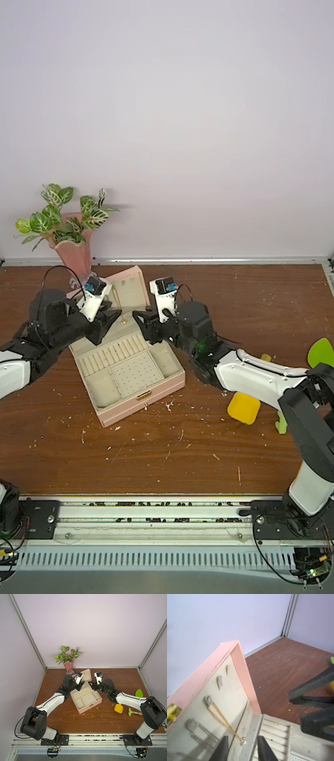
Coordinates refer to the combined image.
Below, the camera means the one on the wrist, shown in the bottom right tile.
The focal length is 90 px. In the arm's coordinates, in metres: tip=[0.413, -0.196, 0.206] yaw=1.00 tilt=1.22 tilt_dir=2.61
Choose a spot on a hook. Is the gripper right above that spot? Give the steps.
Hook: at (207, 700)
Going straight down, the gripper lands at: (247, 755)
Error right in the picture ≈ -0.042 m
Error up in the picture ≈ 0.036 m
Picture right, in the arm's axes = (cos(yaw), sin(yaw)) = (cos(1.00), sin(1.00)) = (0.540, 0.841)
Picture up, in the arm's axes = (-sin(yaw), cos(yaw)) = (-0.841, 0.540)
Move = error right × picture right + error up × picture up = -0.042 × (0.540, 0.841) + 0.036 × (-0.841, 0.540) = (-0.053, -0.016) m
New position = tip + move = (0.413, -0.196) + (-0.053, -0.016) = (0.360, -0.212) m
Distance to move = √((-0.053)² + (-0.016)²) = 0.055 m
Lined up (within 0.02 m)? 0.055 ≥ 0.02, so no
